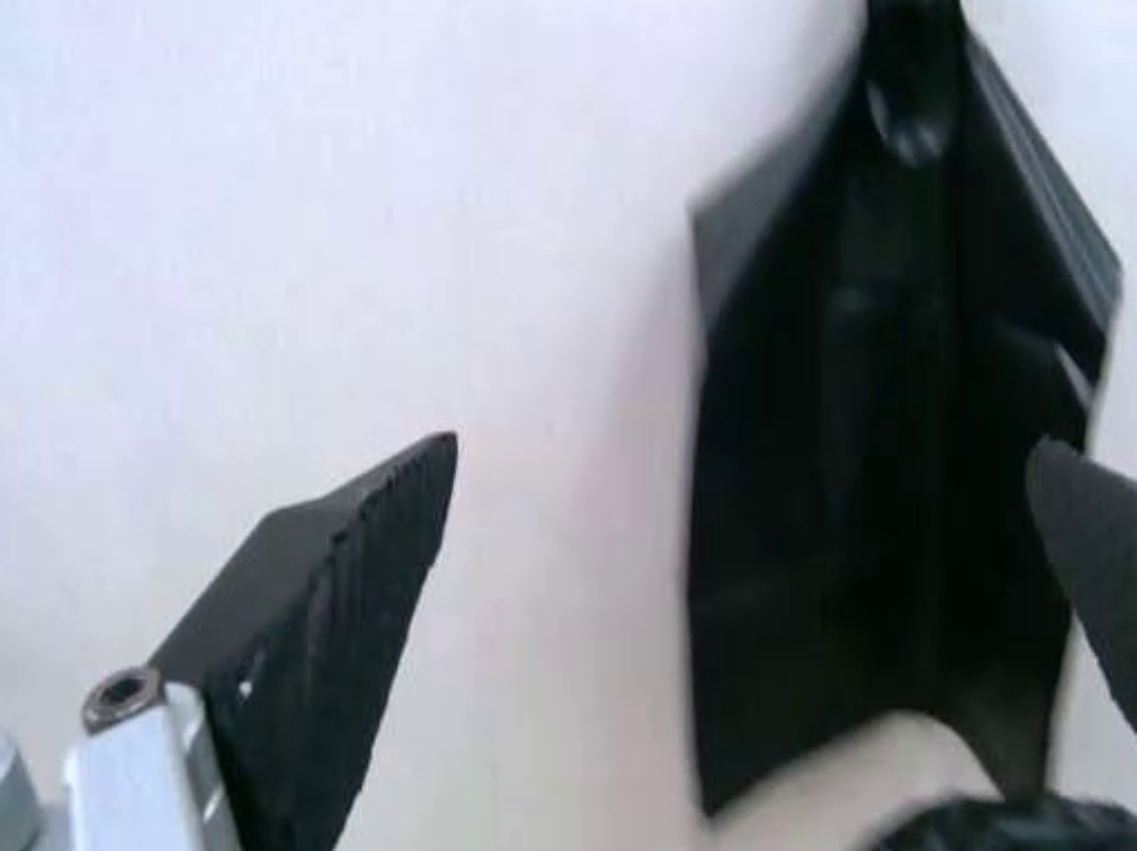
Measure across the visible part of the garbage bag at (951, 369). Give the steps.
Real size ≈ 20.6 cm
Opposite edges: (706, 364), (1099, 372)
Size in pixels = √((1099 - 706)² + (372 - 364)²) = 393 px
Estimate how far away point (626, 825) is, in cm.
51.4
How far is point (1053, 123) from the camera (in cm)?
45.0
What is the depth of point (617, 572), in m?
0.475
